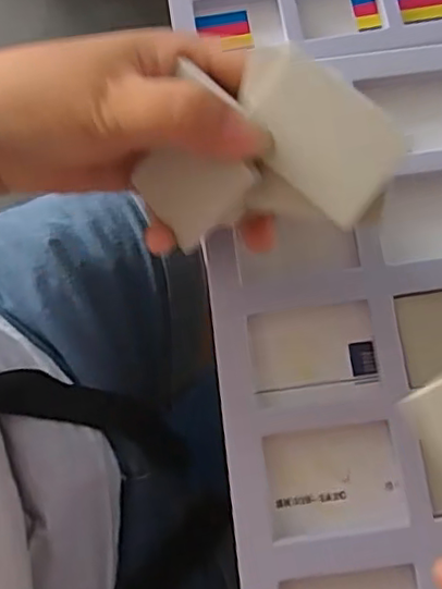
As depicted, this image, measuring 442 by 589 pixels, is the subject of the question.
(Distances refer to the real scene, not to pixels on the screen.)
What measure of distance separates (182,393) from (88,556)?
0.164 metres

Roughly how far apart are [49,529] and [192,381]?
19.3 centimetres

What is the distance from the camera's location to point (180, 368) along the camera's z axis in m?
0.502

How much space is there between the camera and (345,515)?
28.6 cm

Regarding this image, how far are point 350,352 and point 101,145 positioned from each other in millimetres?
146

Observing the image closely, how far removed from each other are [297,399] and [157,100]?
0.146m

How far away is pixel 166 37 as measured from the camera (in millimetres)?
230

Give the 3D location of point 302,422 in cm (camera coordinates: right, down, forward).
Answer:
(3.5, 5.1, 28.2)

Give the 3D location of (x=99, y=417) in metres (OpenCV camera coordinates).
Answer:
(-0.068, 0.066, 0.391)

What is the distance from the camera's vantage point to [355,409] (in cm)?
28.0

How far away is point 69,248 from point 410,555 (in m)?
0.272

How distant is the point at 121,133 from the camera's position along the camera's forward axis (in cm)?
21.0

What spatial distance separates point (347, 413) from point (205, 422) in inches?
10.75

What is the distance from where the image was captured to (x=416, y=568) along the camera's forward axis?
0.271 m

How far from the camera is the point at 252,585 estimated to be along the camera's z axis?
27.7cm

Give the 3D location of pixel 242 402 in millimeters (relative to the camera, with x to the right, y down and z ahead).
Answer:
(10, 43, 282)

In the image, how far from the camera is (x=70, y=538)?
0.351 meters

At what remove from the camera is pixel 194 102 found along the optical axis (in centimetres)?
19.8
